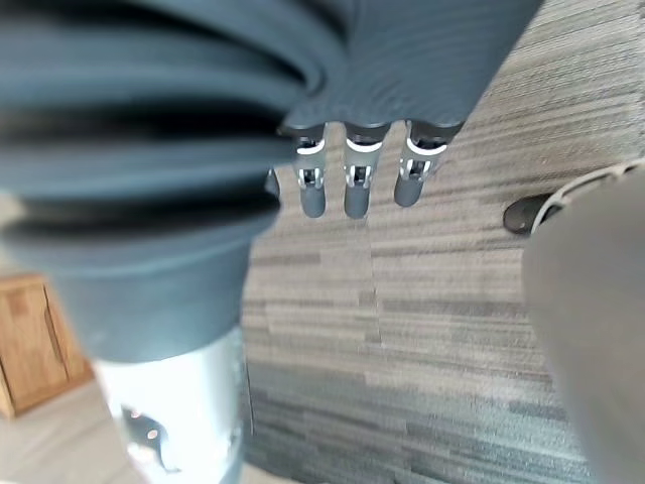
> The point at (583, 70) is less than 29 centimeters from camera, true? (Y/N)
N
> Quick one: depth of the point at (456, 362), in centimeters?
~61 centimeters
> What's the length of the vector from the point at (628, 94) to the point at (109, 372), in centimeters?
~66 centimeters
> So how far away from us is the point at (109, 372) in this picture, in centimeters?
~7 centimeters
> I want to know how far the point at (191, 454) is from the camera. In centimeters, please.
~8 centimeters
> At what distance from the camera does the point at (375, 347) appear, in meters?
~0.70 meters
